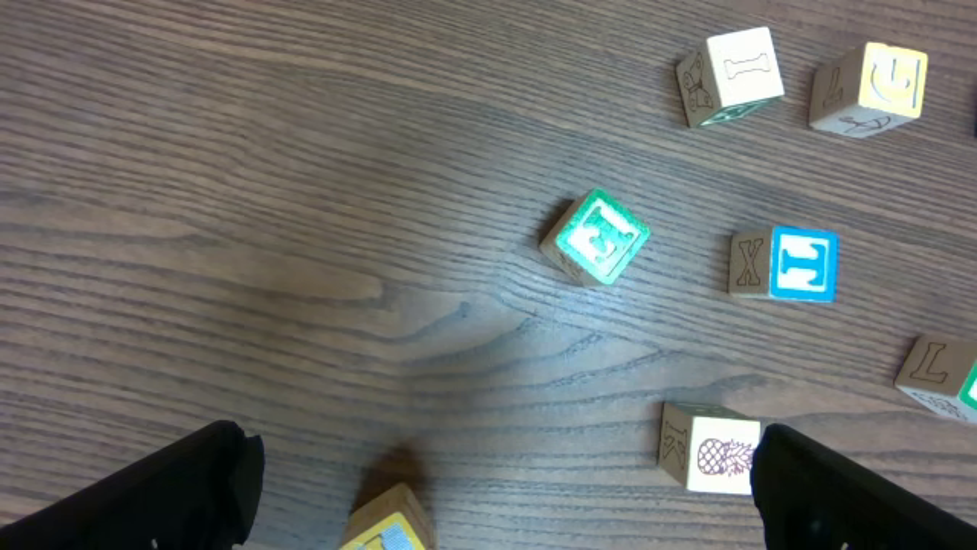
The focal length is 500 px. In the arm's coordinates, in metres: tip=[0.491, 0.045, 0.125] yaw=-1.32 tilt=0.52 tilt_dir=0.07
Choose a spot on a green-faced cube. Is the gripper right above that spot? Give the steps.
Green-faced cube: pixel (599, 236)
Going straight down, the gripper lands at: (456, 368)
Gap right in the picture ≈ 0.055 m
Gap up in the picture ≈ 0.057 m
Picture right, in the arm's axes = (cos(yaw), sin(yaw)) = (cos(-1.32), sin(-1.32)) = (0.248, -0.969)
Picture up, in the arm's axes = (-sin(yaw), cos(yaw)) = (0.969, 0.248)
Move = gap right * picture right + gap up * picture up = 0.055 * (0.248, -0.969) + 0.057 * (0.969, 0.248) = (0.069, -0.039) m
Goal = tip + move = (0.491, 0.045) + (0.069, -0.039) = (0.560, 0.006) m
Length of the move = sqrt(0.069^2 + (-0.039)^2) = 0.079 m
Lined up (within 0.02 m)? 0.079 >= 0.02, so no
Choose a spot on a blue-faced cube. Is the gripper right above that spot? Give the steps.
Blue-faced cube: pixel (782, 257)
Going straight down, the gripper lands at: (456, 368)
Gap right in the picture ≈ 0.136 m
Gap up in the picture ≈ 0.050 m
Picture right, in the arm's axes = (cos(yaw), sin(yaw)) = (cos(-1.32), sin(-1.32)) = (0.248, -0.969)
Picture up, in the arm's axes = (-sin(yaw), cos(yaw)) = (0.969, 0.248)
Move = gap right * picture right + gap up * picture up = 0.136 * (0.248, -0.969) + 0.050 * (0.969, 0.248) = (0.082, -0.119) m
Goal = tip + move = (0.491, 0.045) + (0.082, -0.119) = (0.573, -0.074) m
Length of the move = sqrt(0.082^2 + (-0.119)^2) = 0.145 m
Lined up (within 0.02 m)? 0.145 >= 0.02, so no
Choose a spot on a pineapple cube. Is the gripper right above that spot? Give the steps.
Pineapple cube: pixel (710, 436)
Going straight down, the gripper lands at: (456, 368)
Gap right in the picture ≈ 0.103 m
Gap up in the picture ≈ -0.024 m
Picture right, in the arm's axes = (cos(yaw), sin(yaw)) = (cos(-1.32), sin(-1.32)) = (0.248, -0.969)
Picture up, in the arm's axes = (-sin(yaw), cos(yaw)) = (0.969, 0.248)
Move = gap right * picture right + gap up * picture up = 0.103 * (0.248, -0.969) + (-0.024) * (0.969, 0.248) = (0.002, -0.106) m
Goal = tip + move = (0.491, 0.045) + (0.002, -0.106) = (0.493, -0.061) m
Length of the move = sqrt(0.002^2 + (-0.106)^2) = 0.106 m
Lined up (within 0.02 m)? 0.106 >= 0.02, so no
